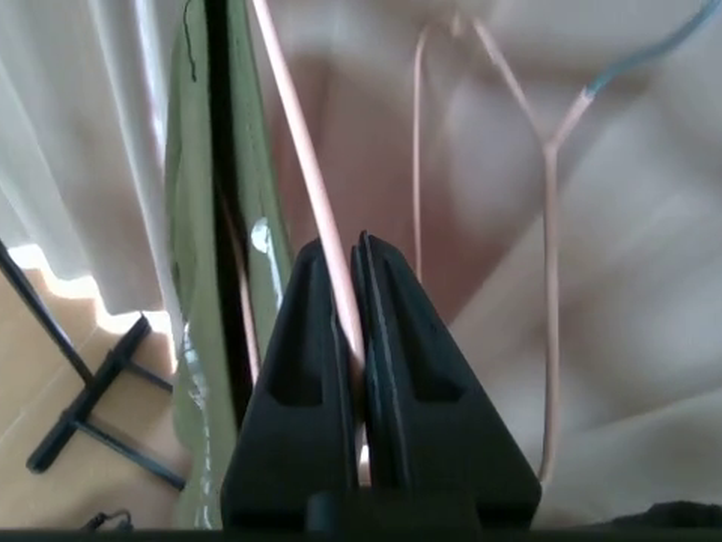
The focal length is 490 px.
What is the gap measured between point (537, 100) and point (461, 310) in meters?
0.32

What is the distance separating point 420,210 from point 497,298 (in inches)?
6.13

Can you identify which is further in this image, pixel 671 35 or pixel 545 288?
pixel 545 288

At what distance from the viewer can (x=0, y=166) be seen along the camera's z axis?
67.8cm

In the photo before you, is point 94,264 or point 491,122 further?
point 94,264

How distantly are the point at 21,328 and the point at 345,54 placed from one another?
1.08 metres

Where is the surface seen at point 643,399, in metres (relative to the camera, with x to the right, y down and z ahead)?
(0.351, 0.161, 0.639)

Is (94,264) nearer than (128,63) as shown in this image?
No

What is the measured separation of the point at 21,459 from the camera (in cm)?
94.5

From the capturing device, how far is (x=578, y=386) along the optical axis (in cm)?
67.1

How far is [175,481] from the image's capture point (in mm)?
983

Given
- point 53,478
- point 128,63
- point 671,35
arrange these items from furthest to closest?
point 53,478
point 128,63
point 671,35

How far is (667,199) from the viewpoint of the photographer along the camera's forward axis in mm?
428

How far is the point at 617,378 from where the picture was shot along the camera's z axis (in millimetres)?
625

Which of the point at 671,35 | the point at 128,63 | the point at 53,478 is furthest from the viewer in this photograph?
the point at 53,478

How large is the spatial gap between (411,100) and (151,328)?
2.997 feet

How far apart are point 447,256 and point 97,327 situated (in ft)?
3.01

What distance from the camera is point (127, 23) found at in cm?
41.2

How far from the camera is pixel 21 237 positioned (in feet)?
3.12

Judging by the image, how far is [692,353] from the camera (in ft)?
1.80

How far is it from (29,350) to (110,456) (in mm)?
328

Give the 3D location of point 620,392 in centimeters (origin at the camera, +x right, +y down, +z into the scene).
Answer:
(32.6, 15.3, 64.3)

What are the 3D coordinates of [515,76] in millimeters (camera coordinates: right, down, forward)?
(116, -148, 381)
